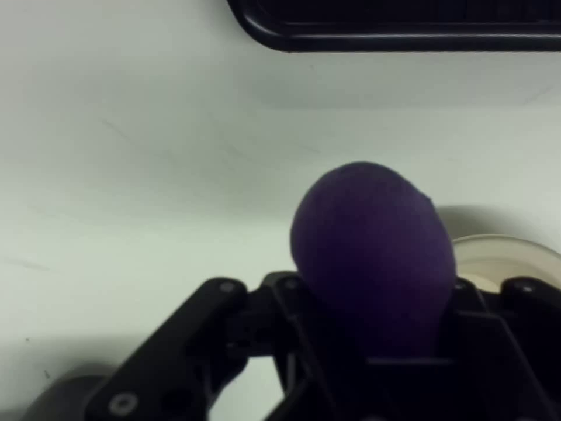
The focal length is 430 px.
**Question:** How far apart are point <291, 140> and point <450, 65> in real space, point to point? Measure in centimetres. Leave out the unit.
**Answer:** 10.6

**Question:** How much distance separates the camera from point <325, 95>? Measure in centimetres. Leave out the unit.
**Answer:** 26.5

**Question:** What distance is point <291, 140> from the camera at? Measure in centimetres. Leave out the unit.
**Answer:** 26.9

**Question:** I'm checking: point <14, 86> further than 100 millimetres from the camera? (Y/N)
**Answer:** Y.

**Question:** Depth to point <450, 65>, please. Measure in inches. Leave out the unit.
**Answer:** 10.5

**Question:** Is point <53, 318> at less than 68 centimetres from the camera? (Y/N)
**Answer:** Y.

